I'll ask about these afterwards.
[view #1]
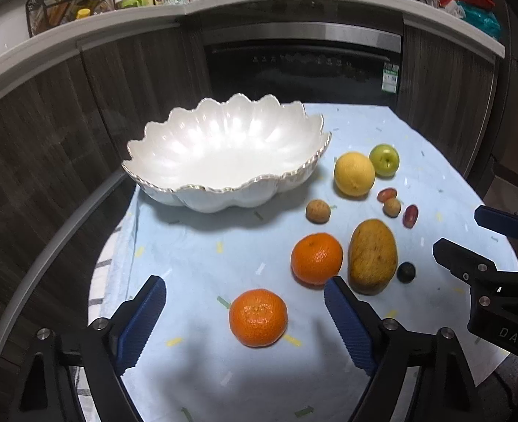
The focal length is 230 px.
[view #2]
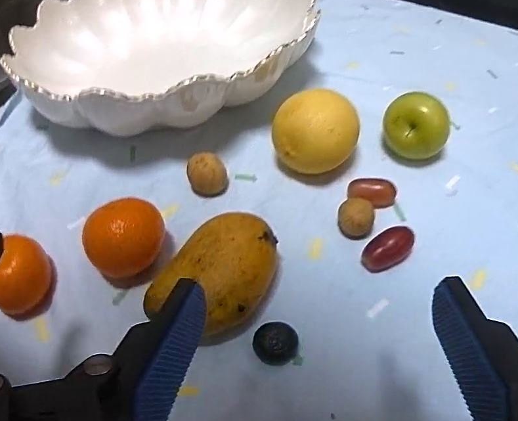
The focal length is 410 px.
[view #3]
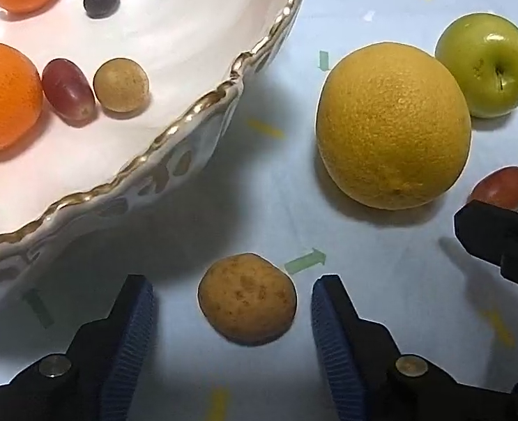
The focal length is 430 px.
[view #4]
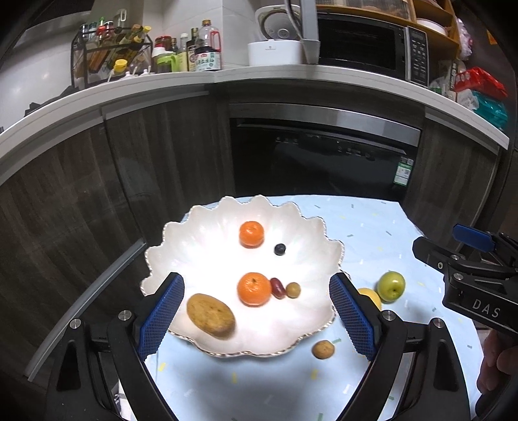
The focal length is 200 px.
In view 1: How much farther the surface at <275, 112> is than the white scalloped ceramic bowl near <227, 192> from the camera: 16.8 cm.
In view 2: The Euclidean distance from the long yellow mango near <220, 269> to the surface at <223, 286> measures 0.8 cm.
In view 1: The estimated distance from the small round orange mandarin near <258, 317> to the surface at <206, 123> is 34.6 cm.
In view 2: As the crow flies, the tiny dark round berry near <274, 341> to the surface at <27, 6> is 58.1 cm.
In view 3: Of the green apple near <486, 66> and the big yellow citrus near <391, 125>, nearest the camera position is the big yellow citrus.
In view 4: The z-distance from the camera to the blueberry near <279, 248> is 33.3 cm.
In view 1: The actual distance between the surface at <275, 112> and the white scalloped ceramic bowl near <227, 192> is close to 23.8 cm.
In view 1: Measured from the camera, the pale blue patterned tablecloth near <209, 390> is 13.0 cm away.
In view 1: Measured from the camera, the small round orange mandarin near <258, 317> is 14.5 cm away.
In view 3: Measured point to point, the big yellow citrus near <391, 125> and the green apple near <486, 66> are 7.6 cm apart.
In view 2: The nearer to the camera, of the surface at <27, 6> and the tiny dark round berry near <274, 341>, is the tiny dark round berry near <274, 341>.
